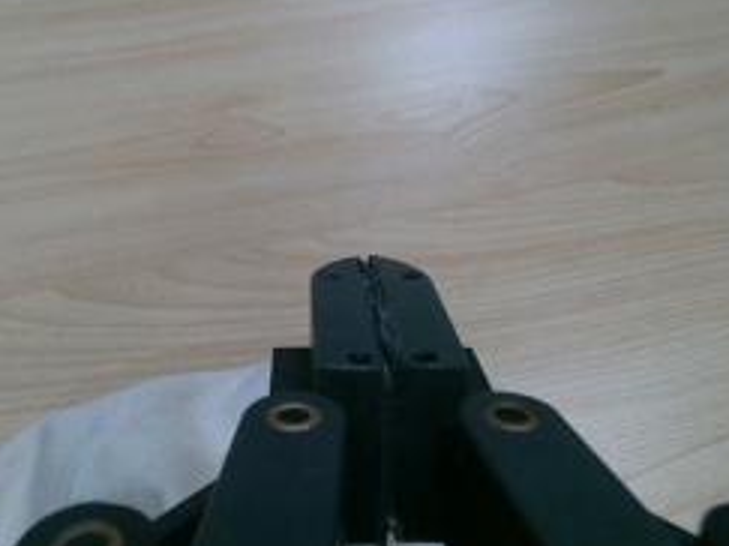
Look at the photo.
camera distance the spot at column 316, row 229 minus the spot at column 253, row 433:
15.0 cm
camera distance the spot at column 430, row 103 minus the spot at column 364, row 406:
18.0 cm
camera distance the spot at column 76, row 28 minus the spot at column 124, row 265:
5.8 cm
camera depth of the spot at column 616, row 379:
20.6 cm
d(the spot at column 124, row 265, the spot at column 616, row 379):
15.6 cm
